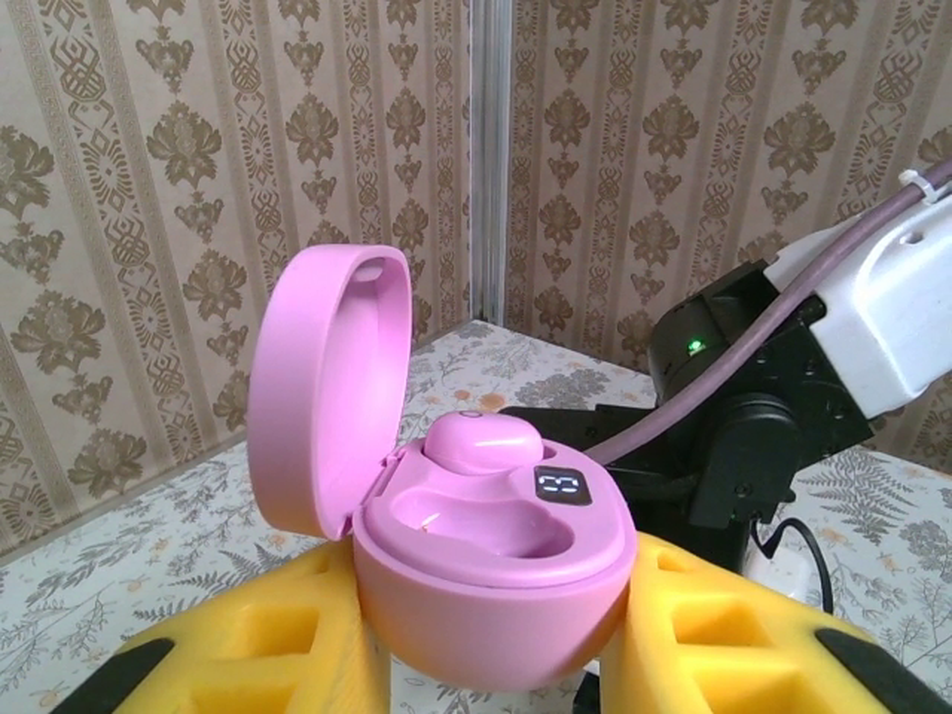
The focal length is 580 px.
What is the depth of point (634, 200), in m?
0.743
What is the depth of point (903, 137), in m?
0.553
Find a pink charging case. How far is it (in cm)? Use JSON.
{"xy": [494, 534], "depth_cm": 8.3}
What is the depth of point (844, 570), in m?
0.469
